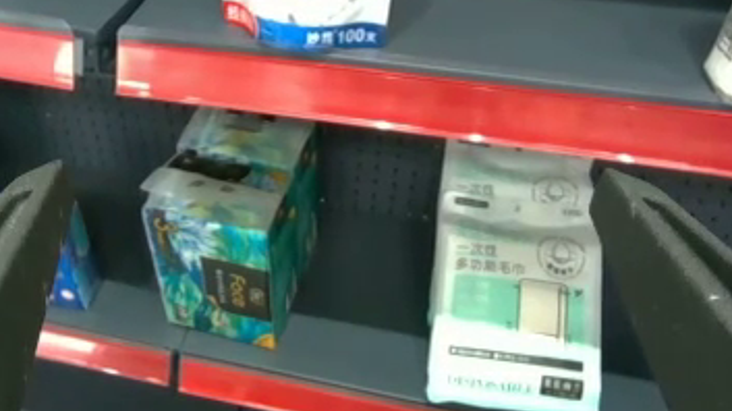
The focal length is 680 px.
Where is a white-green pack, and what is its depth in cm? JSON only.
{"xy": [515, 295], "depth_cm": 69.5}
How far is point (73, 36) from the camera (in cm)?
47.9
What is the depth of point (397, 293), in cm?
79.1
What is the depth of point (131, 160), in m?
0.867
